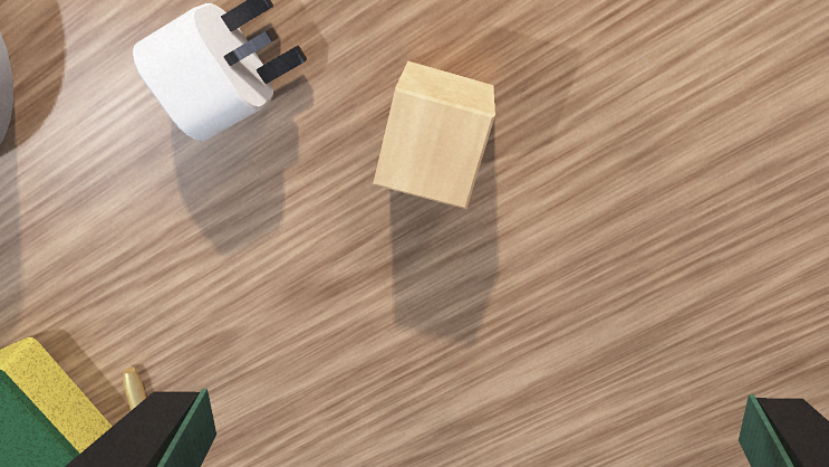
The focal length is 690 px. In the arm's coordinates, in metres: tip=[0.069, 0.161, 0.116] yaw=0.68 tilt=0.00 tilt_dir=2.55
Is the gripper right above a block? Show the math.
Block: at (435, 135)
Where the gripper would land: (479, 129)
Gap right in the picture ≈ -0.015 m
Gap up in the picture ≈ -0.002 m
Picture right, in the arm's axes = (cos(yaw), sin(yaw)) = (cos(0.68), sin(0.68)) = (0.778, 0.629)
Picture up, in the arm's axes = (-sin(yaw), cos(yaw)) = (-0.629, 0.778)
Move = gap right * picture right + gap up * picture up = -0.015 * (0.778, 0.629) + (-0.002) * (-0.629, 0.778) = (-0.010, -0.011) m
Target = tip + move = (0.069, 0.161) + (-0.010, -0.011) = (0.059, 0.150) m
Distance to move = sqrt((-0.010)^2 + (-0.011)^2) = 0.015 m
Lined up (within 0.02 m)? 0.015 < 0.02, so yes
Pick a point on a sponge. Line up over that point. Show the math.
Sponge: at (39, 420)
Where the gripper would land: (479, 129)
Gap right in the picture ≈ -0.199 m
Gap up in the picture ≈ -0.143 m
Picture right, in the arm's axes = (cos(yaw), sin(yaw)) = (cos(0.68), sin(0.68)) = (0.778, 0.629)
Picture up, in the arm's axes = (-sin(yaw), cos(yaw)) = (-0.629, 0.778)
Move = gap right * picture right + gap up * picture up = -0.199 * (0.778, 0.629) + (-0.143) * (-0.629, 0.778) = (-0.065, -0.236) m
Target = tip + move = (0.069, 0.161) + (-0.065, -0.236) = (0.004, -0.075) m
Distance to move = sqrt((-0.065)^2 + (-0.236)^2) = 0.245 m
Lined up before moving (within 0.02 m)? 0.245 >= 0.02, so no
